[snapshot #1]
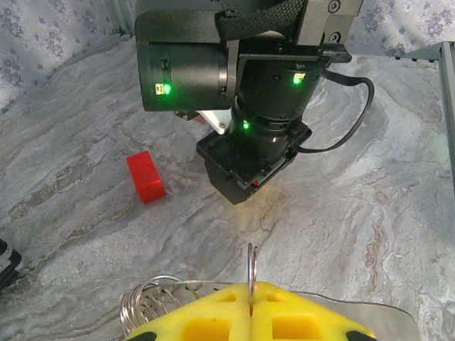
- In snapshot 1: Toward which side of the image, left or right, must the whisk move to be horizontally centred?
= left
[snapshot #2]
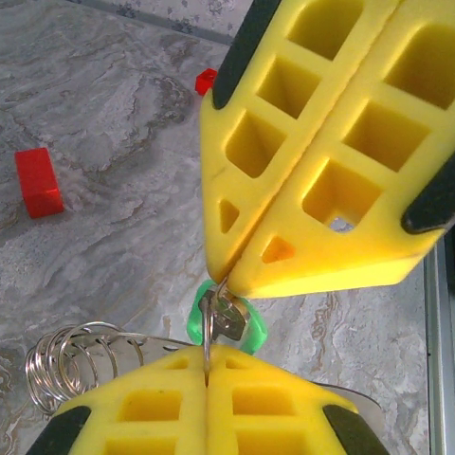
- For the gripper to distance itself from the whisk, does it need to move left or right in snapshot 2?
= right
